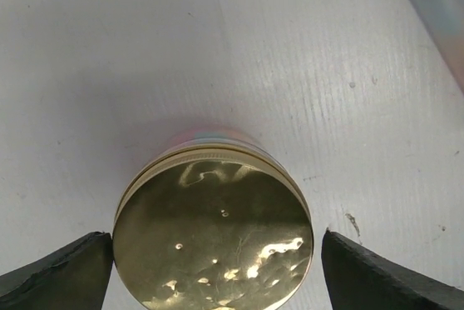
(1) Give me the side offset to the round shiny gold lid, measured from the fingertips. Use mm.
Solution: left: 1 mm
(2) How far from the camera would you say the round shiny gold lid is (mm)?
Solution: 139 mm
